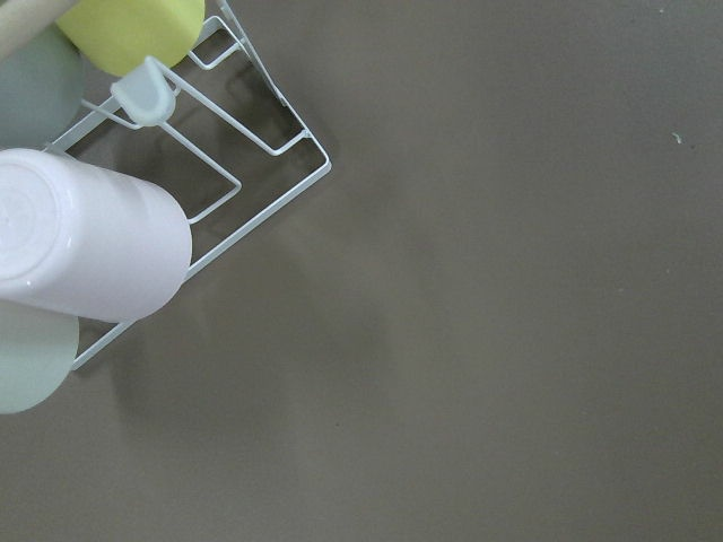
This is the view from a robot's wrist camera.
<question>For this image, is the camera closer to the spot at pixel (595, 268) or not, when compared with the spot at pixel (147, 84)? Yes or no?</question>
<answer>No.</answer>
